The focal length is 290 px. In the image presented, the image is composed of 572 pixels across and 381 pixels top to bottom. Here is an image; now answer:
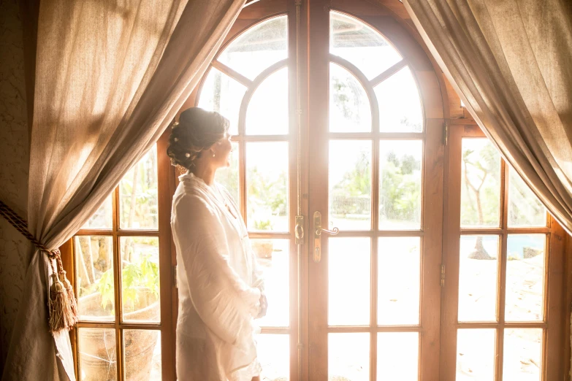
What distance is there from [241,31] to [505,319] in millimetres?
2186

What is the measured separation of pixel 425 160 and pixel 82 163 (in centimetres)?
176

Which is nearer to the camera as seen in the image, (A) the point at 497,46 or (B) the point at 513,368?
(A) the point at 497,46

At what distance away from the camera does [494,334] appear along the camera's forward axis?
1652mm

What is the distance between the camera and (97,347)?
1666 millimetres

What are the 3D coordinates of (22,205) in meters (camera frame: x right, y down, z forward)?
(-1.39, 0.08, 1.53)

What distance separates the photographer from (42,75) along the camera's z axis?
4.51 ft

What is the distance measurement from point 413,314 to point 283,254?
2.68 feet

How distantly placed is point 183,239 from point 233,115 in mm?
796

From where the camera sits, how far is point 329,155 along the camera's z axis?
1.60m

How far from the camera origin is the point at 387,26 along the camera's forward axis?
1.58 meters

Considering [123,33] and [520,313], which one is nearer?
[123,33]

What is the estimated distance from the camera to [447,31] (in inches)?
53.3

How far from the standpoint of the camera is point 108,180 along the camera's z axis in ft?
4.54

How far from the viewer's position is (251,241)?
64.1 inches

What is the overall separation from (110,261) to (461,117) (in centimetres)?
211

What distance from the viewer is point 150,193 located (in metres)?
1.62

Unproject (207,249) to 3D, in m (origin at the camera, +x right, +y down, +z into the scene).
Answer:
(-0.29, 0.22, 1.09)

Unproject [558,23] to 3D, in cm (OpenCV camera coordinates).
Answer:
(126, -77, 135)

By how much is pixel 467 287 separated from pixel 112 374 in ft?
6.84
